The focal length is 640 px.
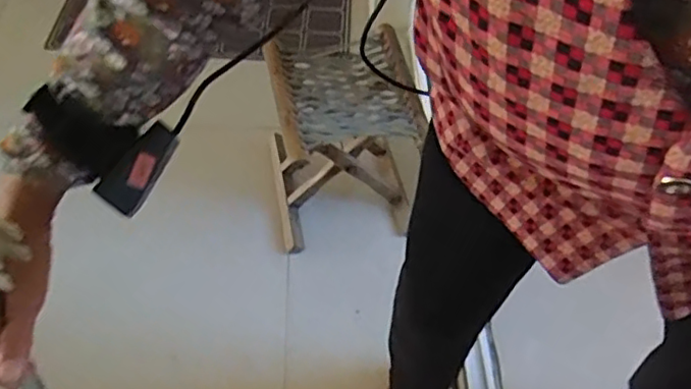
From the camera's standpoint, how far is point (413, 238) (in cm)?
70.9

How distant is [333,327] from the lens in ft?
4.06

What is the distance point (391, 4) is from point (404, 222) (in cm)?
68.3

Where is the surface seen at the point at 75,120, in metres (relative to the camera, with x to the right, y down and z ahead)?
(-0.182, -0.050, 0.438)

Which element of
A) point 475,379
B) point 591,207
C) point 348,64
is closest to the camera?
point 591,207

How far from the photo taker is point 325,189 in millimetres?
1399

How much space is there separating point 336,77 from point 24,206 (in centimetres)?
86.6

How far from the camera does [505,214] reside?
1.829 ft

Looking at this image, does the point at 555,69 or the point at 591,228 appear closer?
the point at 555,69

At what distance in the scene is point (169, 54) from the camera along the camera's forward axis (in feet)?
1.37

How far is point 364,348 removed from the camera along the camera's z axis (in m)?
1.22

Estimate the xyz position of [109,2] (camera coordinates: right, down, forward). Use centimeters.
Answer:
(-15.0, -12.2, 41.3)

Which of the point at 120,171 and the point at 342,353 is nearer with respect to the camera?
the point at 120,171

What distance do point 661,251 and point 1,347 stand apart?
1.532ft

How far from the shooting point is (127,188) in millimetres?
457

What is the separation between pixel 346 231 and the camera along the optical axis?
1.36 m

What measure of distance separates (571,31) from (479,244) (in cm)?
48.3

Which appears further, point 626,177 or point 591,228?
point 591,228

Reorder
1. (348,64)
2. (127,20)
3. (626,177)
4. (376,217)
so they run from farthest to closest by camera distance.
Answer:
(376,217) → (348,64) → (127,20) → (626,177)

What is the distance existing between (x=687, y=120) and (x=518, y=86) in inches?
2.71

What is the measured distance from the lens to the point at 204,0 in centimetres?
42.0

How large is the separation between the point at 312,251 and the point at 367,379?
0.29 m

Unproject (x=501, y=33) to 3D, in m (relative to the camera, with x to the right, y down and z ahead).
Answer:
(0.064, -0.066, 0.263)
